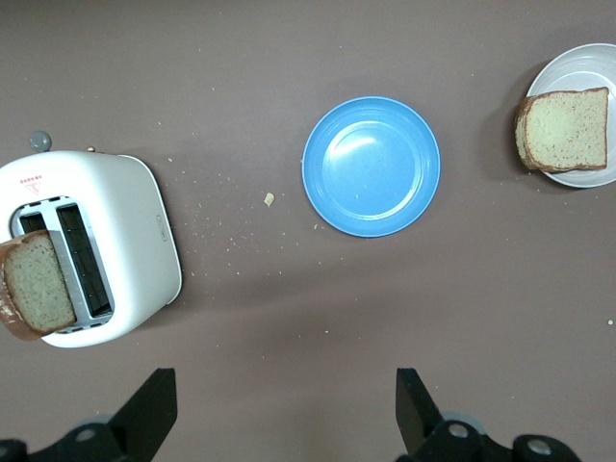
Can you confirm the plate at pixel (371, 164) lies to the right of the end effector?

yes

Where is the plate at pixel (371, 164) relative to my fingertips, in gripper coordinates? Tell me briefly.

Shift 97 millimetres right, 132 millimetres up and 394 millimetres forward.

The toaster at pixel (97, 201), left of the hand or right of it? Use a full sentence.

In this image, the toaster sits on the gripper's left.

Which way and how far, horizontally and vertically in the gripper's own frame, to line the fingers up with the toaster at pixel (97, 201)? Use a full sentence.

It's 221 millimetres left and 77 millimetres up in the gripper's frame.

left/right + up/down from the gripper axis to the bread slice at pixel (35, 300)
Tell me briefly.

You'd move 267 millimetres left and 22 millimetres down.

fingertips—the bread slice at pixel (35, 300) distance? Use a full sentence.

The Euclidean distance from the gripper fingertips to the bread slice at pixel (35, 300) is 337 millimetres.

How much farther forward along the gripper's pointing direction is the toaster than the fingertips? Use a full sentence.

Ignoring sideways offset, the toaster is ahead of the fingertips along the gripper's pointing direction by 245 millimetres.

